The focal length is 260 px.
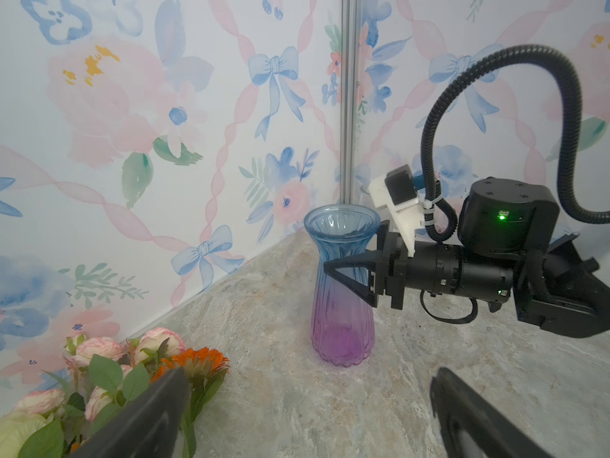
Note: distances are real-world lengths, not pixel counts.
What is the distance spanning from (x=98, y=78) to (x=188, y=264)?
0.331 metres

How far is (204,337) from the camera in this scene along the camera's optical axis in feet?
1.552

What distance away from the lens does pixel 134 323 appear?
504mm

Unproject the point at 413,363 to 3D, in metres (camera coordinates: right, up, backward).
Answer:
(0.176, -0.202, -0.405)

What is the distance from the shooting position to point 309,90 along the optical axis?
66.4 cm

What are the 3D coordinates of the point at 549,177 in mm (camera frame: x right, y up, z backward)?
(500, 99, -518)

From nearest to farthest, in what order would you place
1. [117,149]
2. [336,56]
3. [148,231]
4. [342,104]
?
[117,149], [148,231], [336,56], [342,104]

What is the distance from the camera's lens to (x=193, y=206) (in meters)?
0.529

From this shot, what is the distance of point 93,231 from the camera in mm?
420

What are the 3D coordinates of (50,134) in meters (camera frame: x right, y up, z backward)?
(-0.346, 0.120, -0.356)

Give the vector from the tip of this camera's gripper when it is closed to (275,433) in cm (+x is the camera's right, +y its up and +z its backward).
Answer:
(-4.1, -20.5, -24.8)

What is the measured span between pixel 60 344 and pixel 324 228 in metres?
0.474

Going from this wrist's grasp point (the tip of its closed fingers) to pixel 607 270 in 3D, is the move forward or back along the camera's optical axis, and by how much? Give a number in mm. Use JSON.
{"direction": "forward", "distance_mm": 119}

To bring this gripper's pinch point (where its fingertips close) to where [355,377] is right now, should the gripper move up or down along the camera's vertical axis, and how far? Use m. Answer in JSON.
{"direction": "down", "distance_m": 0.164}

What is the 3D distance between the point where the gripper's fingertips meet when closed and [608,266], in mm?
284

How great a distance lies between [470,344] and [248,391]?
0.374m

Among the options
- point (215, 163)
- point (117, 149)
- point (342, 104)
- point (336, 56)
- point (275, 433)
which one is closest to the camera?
point (275, 433)

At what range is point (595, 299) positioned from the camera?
221mm

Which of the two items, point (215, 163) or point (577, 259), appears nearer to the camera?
point (577, 259)

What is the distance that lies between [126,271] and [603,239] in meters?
0.642

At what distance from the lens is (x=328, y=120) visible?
0.747 meters

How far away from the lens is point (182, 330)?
48.9 centimetres

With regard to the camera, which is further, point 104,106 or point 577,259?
point 104,106

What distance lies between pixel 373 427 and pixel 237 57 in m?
0.629

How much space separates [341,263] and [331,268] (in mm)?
17

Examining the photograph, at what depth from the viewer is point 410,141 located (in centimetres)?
69.2

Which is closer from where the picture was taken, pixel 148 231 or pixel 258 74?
pixel 148 231
